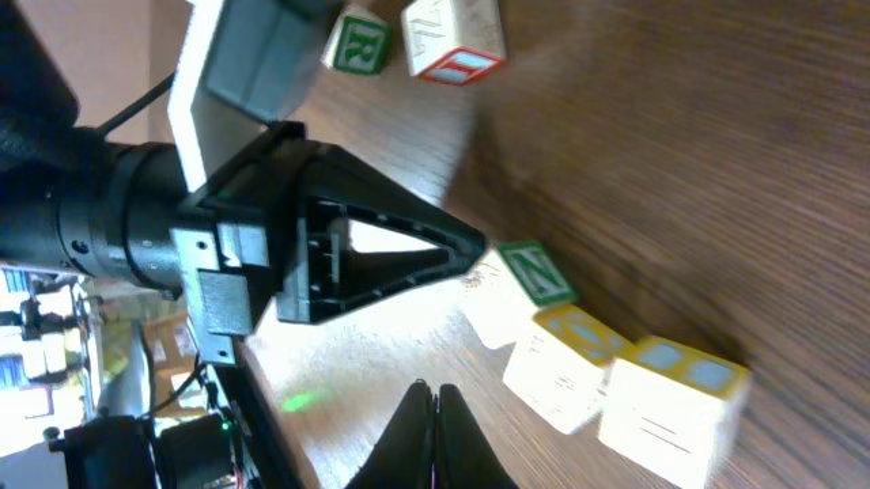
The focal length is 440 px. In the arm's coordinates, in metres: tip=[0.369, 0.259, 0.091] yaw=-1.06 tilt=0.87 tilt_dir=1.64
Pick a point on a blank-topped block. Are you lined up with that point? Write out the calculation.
Blank-topped block: pixel (558, 371)
Going straight down, the gripper lands at: (628, 321)
Error right in the picture ≈ -0.011 m
Error up in the picture ≈ -0.014 m
Picture right, in the arm's axes = (cos(yaw), sin(yaw)) = (cos(-1.06), sin(-1.06)) = (0.489, -0.872)
Picture up, in the arm's axes = (-sin(yaw), cos(yaw)) = (0.872, 0.489)
Move = error right × picture right + error up × picture up = -0.011 × (0.489, -0.872) + (-0.014) × (0.872, 0.489) = (-0.018, 0.003) m
New position = tip + move = (0.369, 0.259) + (-0.018, 0.003) = (0.351, 0.262) m
Length of the move = √((-0.018)² + 0.003²) = 0.018 m
Lined up (within 0.02 m)? 0.018 < 0.02, so yes
